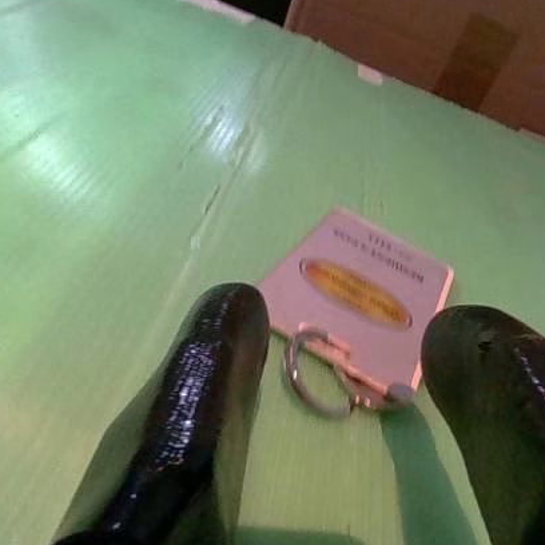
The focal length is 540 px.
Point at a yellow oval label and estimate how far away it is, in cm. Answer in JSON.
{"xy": [331, 279], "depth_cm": 18.1}
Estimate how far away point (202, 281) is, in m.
0.160
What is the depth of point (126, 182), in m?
0.184
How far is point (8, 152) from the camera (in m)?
0.172
